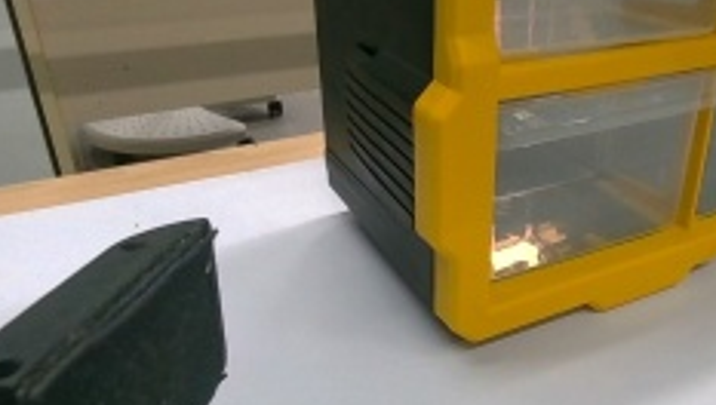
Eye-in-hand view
How far away does the point at (x=102, y=62) sit from the point where this was shot? Write numbers in words. Answer: one hundred thirty-seven centimetres
How far would I have to move to get from the point at (x=659, y=151) to the point at (x=364, y=289) in a straight line? Write numbers in words. Answer: fifteen centimetres
Is it the point at (x=659, y=151) or the point at (x=330, y=246) that's farther from the camera? Answer: the point at (x=330, y=246)
At what distance from the camera does the point at (x=302, y=7) appear? Write numbers in words. Answer: one hundred forty-eight centimetres
Tell me how far into the scene the point at (x=545, y=167) sits, measured from the camera. Write numbers in words. Answer: twenty-seven centimetres
Give me the direct distance from the point at (x=302, y=7) to the point at (x=545, y=167). Write numbers in words. Answer: one hundred twenty-nine centimetres
